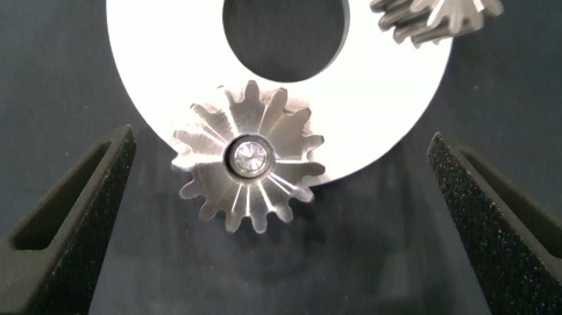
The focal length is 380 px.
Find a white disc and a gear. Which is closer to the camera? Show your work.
White disc: at (369, 94), depth ~ 15.6 cm
Gear: at (247, 141), depth ~ 11.2 cm
Depths: 11.2 < 15.6
Closer to the camera: gear
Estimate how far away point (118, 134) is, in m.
0.118
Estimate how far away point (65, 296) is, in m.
0.076
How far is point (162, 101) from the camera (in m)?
0.152
